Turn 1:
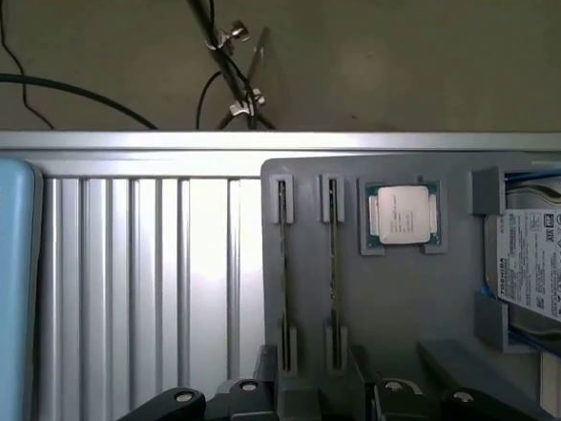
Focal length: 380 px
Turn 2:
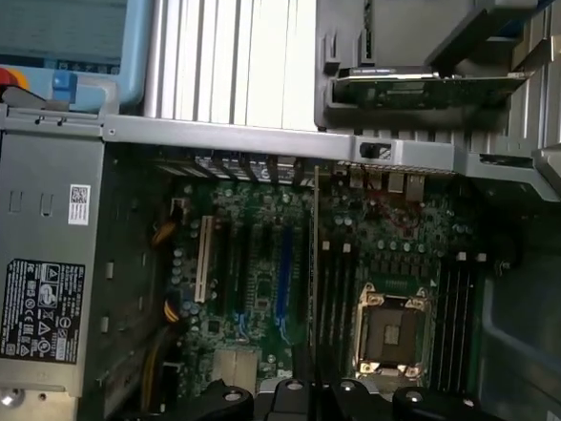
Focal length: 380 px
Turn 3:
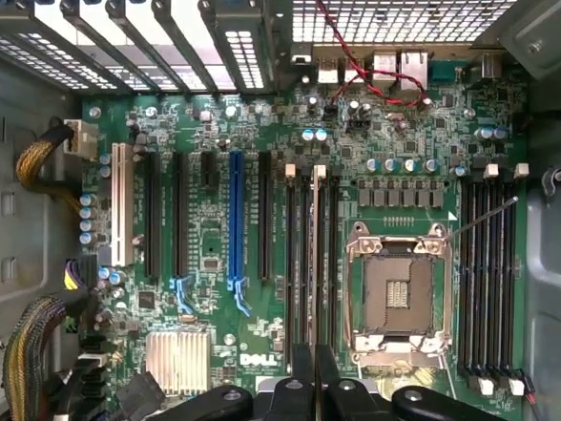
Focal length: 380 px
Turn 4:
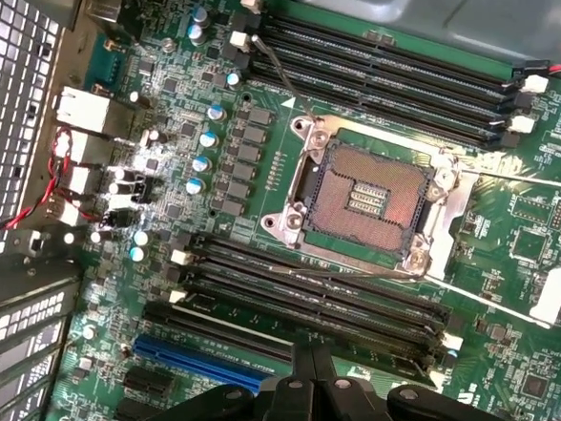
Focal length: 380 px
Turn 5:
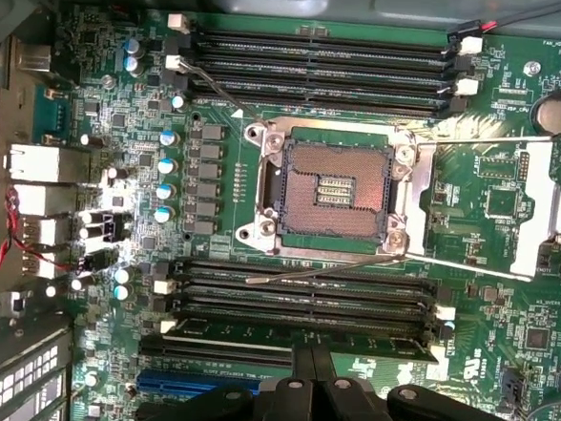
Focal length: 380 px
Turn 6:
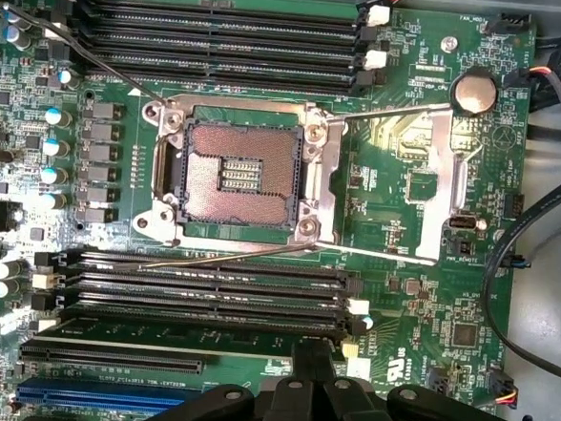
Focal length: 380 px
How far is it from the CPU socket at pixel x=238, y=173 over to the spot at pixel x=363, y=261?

77mm.

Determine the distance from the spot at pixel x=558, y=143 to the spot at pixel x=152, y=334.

234mm.

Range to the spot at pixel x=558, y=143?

203mm.

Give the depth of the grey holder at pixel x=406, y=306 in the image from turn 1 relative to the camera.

285mm.

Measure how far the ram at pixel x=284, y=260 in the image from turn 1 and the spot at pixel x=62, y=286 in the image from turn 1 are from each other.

181mm.

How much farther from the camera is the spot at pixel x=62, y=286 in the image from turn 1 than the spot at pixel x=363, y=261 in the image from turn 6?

107mm.

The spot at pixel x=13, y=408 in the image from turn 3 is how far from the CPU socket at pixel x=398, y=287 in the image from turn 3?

243mm.

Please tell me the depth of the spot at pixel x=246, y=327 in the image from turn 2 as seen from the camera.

385mm.

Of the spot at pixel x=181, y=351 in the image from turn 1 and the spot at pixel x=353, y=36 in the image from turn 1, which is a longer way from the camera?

The spot at pixel x=353, y=36 in the image from turn 1.

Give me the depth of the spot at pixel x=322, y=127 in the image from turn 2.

408mm.

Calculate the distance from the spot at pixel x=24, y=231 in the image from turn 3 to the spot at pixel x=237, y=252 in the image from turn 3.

133mm.

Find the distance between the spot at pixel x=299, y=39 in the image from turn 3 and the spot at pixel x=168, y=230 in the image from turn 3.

158mm.

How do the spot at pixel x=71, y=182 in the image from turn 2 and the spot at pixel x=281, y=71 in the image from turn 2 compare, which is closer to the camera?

The spot at pixel x=71, y=182 in the image from turn 2.

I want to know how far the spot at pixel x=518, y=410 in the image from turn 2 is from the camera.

315mm.

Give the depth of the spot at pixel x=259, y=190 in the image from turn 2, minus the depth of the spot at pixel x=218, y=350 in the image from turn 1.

92mm.

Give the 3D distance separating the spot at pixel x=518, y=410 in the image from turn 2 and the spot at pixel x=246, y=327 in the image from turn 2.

254mm.

